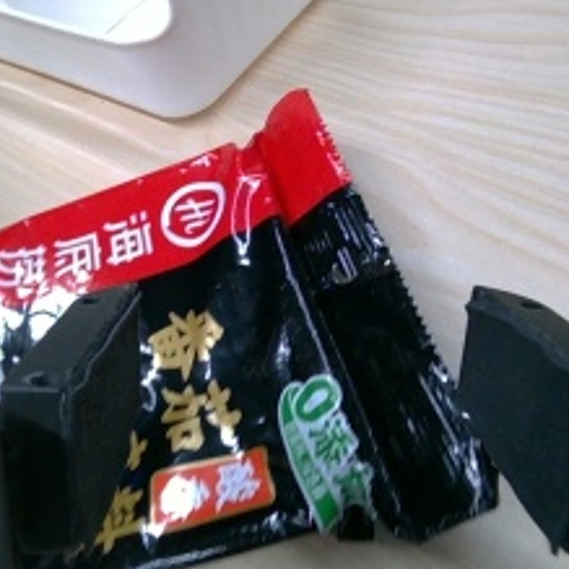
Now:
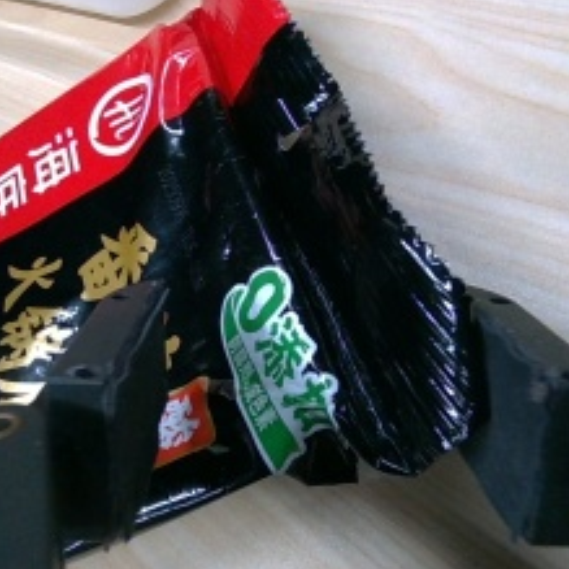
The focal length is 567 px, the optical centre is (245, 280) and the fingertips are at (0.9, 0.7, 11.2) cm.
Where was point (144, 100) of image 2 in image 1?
[215, 206]
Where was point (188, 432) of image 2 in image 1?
[251, 490]
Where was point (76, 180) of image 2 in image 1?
[148, 260]
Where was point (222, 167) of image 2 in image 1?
[285, 286]
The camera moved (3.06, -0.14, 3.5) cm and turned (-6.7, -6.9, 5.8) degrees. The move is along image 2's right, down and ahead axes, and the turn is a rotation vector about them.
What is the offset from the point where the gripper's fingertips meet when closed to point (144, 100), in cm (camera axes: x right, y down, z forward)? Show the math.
Match in image 1: (215, 206)
Lens distortion: small
Without the rotation = (215, 206) rotated by (6.7, 6.9, -5.8) degrees = (273, 137)
Parallax in x = 273 - 144 = 129 px
Pixels from centre = 273 - 245 = 28 px
Depth = (focal length × move right - pixels from centre × move ahead) / parallax = (567 × 3.06 - 28 × 3.5) / 129 = (1735.02 - 98) / 129 = 1637.02 / 129 = 12.7 cm
Right of the camera = (x - centre x) × depth / focal length = (144 - 245) × 12.7 / 567 = -2.3 cm
Down from the camera = (y - centre y) × depth / focal length = (100 - 280) × 12.7 / 567 = -4.0 cm
From the fingertips = (right, down, depth) - fingertips = (-2.3, -4.0, 12.7) - (0.9, 0.7, 11.2) = (-3.2, -4.7, 1.5) cm
Is that point where the fingertips would close? no
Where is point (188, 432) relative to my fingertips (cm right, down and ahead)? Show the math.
Match in image 1: (251, 490)
Lens distortion: small
Without the rotation = (251, 490) rotated by (6.7, 6.9, -5.8) degrees = (336, 414)
Parallax in x = 336 - 188 = 148 px
Pixels from centre = 336 - 245 = 91 px
Depth = (focal length × move right - pixels from centre × move ahead) / parallax = (567 × 3.06 - 91 × 3.5) / 148 = (1735.02 - 318.5) / 148 = 1416.52 / 148 = 9.6 cm
Right of the camera = (x - centre x) × depth / focal length = (188 - 245) × 9.6 / 567 = -1.0 cm
Down from the camera = (y - centre y) × depth / focal length = (432 - 280) × 9.6 / 567 = 2.6 cm
From the fingertips = (right, down, depth) - fingertips = (-1.0, 2.6, 9.6) - (0.9, 0.7, 11.2) = (-1.9, 1.9, -1.6) cm
Is that point where the fingertips would close? maybe
